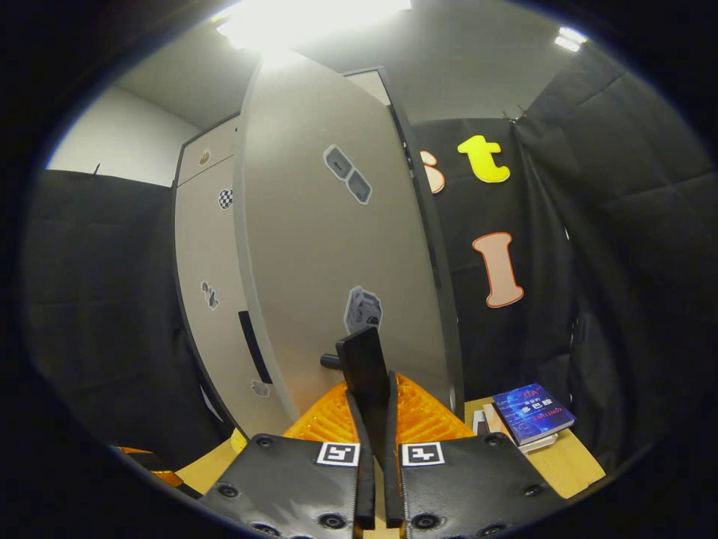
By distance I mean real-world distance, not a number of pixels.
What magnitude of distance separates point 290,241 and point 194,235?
37.4 cm

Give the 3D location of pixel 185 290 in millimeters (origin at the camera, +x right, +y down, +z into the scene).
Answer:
(-363, 47, 405)

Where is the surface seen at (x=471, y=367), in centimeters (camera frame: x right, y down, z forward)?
(43.8, 43.9, 80.4)

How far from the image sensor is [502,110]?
79.8 centimetres

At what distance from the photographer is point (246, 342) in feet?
1.223

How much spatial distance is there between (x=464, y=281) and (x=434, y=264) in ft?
1.969

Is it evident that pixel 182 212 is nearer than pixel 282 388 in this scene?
No

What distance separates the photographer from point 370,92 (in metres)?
0.313

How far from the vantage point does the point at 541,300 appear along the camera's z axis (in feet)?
2.454

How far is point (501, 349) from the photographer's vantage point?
787 millimetres

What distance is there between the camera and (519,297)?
0.781m

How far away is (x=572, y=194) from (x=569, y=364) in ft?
2.502

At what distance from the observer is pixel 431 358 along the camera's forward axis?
274 millimetres

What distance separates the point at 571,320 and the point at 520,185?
67.0 cm

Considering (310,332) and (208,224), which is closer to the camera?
(310,332)

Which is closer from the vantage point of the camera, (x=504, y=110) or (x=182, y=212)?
(x=182, y=212)

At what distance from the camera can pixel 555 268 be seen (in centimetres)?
70.6

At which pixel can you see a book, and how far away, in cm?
[534,412], 40.6 cm
